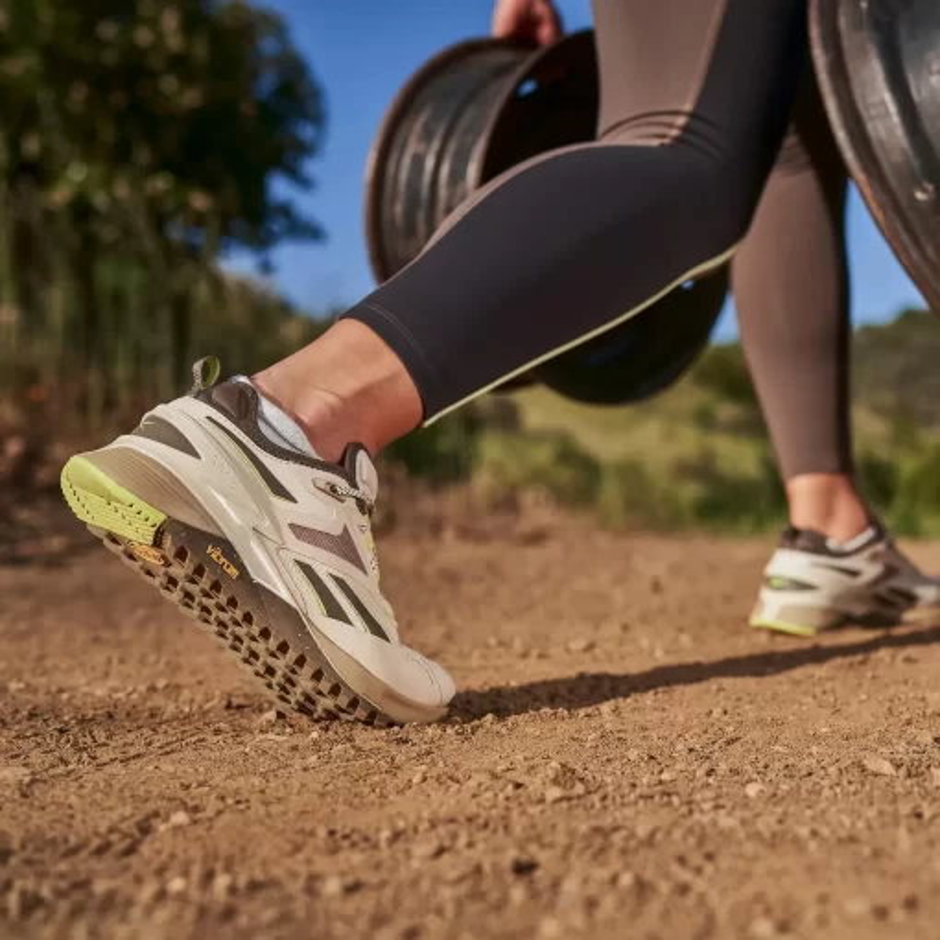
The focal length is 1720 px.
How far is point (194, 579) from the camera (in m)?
0.86
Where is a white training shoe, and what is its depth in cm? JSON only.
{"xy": [262, 548], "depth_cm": 85.6}
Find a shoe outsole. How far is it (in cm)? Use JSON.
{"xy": [216, 594], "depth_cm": 85.8}
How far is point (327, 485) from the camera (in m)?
0.87
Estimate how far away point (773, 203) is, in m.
1.28
